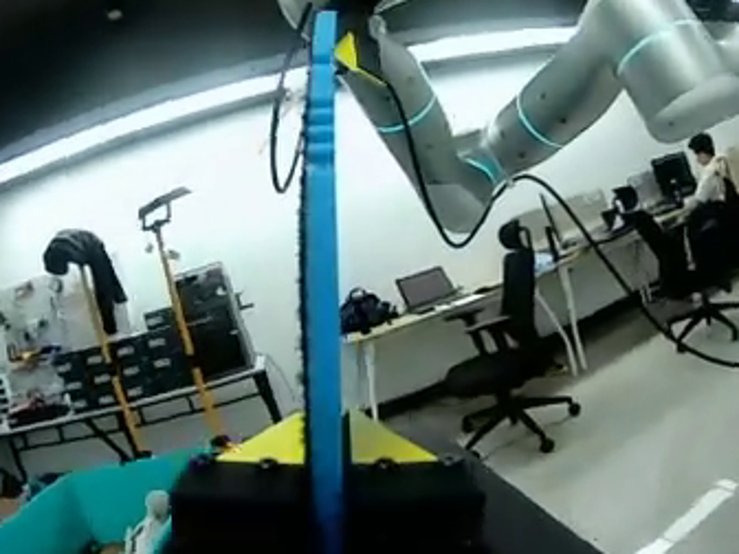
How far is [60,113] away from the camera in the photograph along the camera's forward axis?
270.5 cm

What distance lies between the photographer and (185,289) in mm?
2705

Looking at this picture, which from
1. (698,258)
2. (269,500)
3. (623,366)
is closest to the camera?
(269,500)

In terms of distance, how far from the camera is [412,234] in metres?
3.335

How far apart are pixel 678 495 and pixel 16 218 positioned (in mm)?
4450

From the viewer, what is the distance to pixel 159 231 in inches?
91.14

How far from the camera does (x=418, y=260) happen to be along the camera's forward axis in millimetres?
3336

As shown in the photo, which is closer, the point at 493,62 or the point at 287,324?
the point at 287,324

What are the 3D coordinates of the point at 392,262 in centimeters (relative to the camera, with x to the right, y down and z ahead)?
(16.6, -10.2, 330.8)

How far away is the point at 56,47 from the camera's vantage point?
2545mm

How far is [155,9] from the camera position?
269.9cm

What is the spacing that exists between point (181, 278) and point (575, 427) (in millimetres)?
2436

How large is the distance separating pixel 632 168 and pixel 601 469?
2.997m

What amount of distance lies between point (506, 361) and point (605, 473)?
0.816 m

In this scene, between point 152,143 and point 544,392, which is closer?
point 544,392

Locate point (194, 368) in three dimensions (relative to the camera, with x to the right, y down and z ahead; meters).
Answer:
(-0.939, 0.507, 2.364)

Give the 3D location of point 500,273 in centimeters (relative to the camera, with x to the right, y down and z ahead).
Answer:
(99.2, -1.8, 342.1)

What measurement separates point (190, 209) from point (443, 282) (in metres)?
1.858

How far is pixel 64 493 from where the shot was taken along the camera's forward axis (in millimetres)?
582

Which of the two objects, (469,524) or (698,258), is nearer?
(469,524)

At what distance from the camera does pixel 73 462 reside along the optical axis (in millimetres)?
2897

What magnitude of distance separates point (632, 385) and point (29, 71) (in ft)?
15.058

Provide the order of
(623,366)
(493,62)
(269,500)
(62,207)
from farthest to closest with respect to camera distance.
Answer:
1. (493,62)
2. (62,207)
3. (623,366)
4. (269,500)
